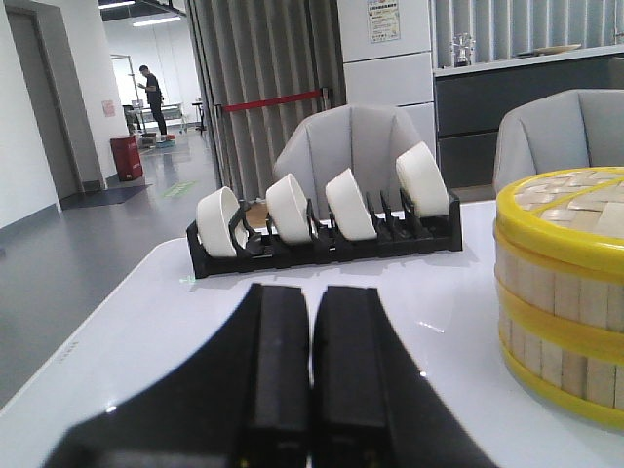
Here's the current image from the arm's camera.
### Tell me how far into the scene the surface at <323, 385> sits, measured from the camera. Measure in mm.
approx. 83 mm

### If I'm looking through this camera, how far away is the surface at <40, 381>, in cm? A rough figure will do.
approx. 51 cm

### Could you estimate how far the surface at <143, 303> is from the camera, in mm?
approx. 666 mm

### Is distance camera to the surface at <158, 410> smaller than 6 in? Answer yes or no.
yes

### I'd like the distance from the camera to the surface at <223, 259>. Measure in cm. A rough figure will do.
approx. 72 cm

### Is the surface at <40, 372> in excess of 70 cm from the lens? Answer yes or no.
no

